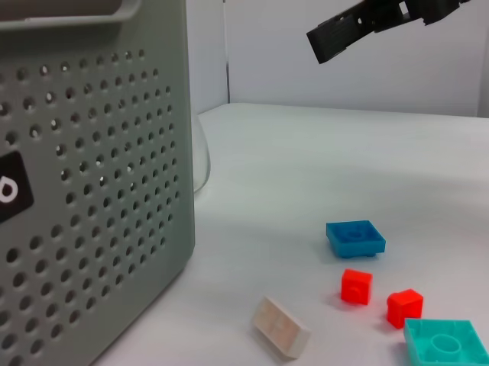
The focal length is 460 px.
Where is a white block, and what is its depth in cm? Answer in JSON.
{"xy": [280, 328], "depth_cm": 23.5}
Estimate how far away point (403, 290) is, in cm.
28.0
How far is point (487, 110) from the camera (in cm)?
69.1
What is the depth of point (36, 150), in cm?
17.3
